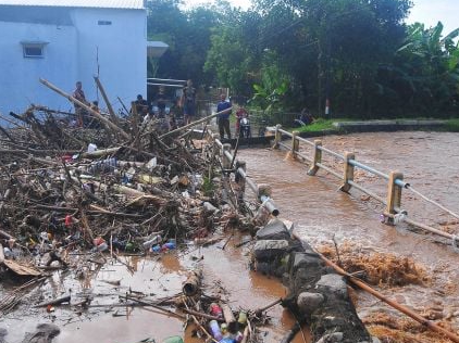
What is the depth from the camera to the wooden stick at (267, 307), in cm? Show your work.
Edge pixels: (253, 314), (282, 298)
True size parallel to the image plane ~ 30.9 cm
Size in pixels = sqrt((282 - 253)**2 + (314 - 298)**2) = 33 px
Focal length ~ 530 px
Distance from the camera = focal length * true size / size in pixels = 530 * 30.9 / 33 = 496.3 cm
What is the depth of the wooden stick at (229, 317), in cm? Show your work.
Edge pixels: (224, 303), (233, 332)
True size parallel to the image plane ~ 27.2 cm
Size in pixels = sqrt((233 - 224)**2 + (332 - 303)**2) = 30 px
Distance from the camera = focal length * true size / size in pixels = 530 * 27.2 / 30 = 480.5 cm
